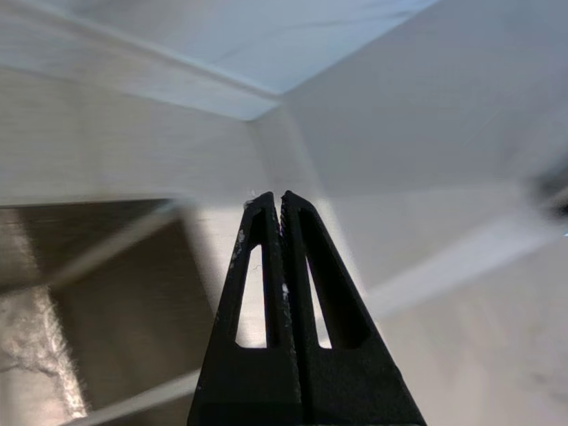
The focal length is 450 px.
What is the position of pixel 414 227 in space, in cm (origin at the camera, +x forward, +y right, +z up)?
(46.4, 12.9, -1.6)

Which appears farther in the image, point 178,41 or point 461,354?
point 461,354

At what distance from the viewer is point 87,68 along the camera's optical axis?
0.323 m

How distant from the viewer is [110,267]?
0.399m

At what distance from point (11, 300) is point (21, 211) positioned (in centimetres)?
19.9

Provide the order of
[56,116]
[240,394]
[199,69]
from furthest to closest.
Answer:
[199,69] → [56,116] → [240,394]

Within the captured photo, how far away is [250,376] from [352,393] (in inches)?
0.69

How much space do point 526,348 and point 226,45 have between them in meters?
0.386

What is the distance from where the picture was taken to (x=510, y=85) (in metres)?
0.424

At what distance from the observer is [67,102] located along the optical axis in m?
0.318

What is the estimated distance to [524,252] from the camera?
16.85 inches

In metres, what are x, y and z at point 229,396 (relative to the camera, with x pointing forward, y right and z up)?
(0.073, -0.009, -0.031)

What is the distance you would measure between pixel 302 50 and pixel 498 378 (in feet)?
1.213

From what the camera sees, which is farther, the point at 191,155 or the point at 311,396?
the point at 191,155

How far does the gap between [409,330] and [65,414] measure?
0.355m

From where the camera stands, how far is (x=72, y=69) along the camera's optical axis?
12.45 inches

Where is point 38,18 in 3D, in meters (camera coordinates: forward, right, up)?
(0.261, -0.149, 0.118)

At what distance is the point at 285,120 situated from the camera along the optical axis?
0.512 m

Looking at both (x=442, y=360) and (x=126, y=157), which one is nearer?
(x=126, y=157)

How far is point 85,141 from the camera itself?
31.8 centimetres

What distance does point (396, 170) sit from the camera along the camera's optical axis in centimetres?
46.7

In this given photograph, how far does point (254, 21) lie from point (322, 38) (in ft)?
0.317

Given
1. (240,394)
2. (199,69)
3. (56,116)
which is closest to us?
(240,394)
